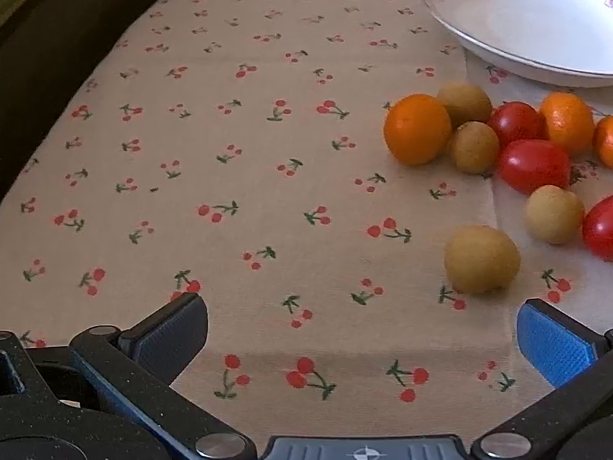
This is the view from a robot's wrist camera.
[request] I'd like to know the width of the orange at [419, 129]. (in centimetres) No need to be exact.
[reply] Roughly 3 cm.
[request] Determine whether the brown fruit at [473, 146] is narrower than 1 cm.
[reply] no
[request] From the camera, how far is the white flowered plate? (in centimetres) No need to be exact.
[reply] The white flowered plate sits about 34 cm away.
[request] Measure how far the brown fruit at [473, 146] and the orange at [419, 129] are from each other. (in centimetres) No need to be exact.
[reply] roughly 3 cm
